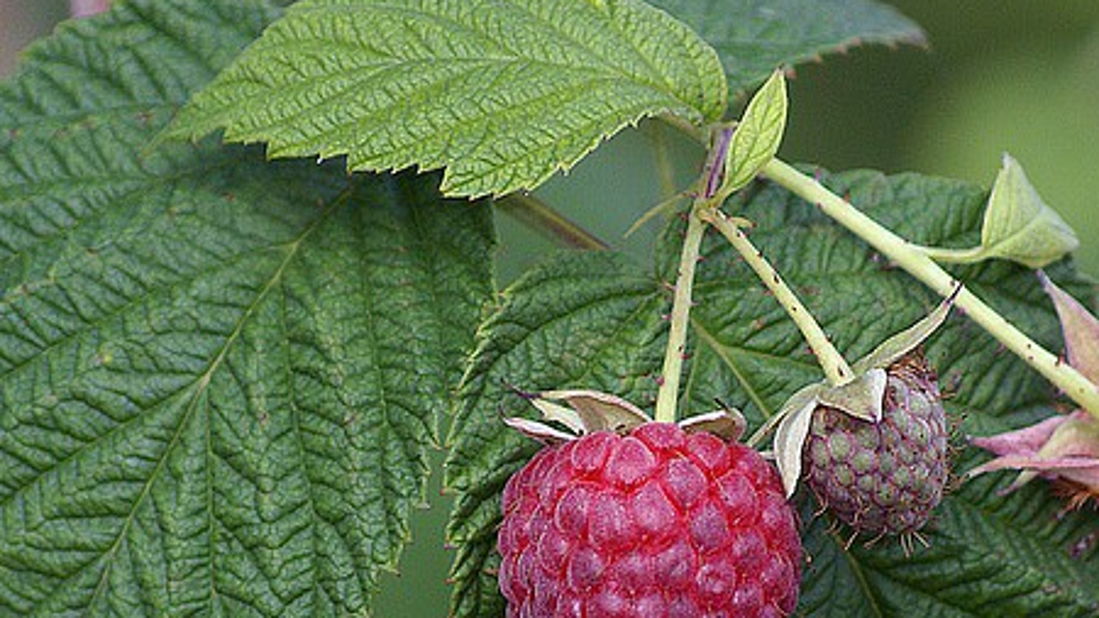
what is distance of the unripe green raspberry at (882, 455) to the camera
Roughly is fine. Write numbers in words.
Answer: Seventeen centimetres
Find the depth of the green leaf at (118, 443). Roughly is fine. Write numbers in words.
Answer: Eighteen centimetres
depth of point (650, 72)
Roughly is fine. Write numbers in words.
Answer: Eighteen centimetres
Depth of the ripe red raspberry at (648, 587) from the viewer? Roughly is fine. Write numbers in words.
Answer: Seventeen centimetres
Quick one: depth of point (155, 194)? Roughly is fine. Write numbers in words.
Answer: Nineteen centimetres
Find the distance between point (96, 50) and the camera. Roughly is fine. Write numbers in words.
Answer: Nineteen centimetres
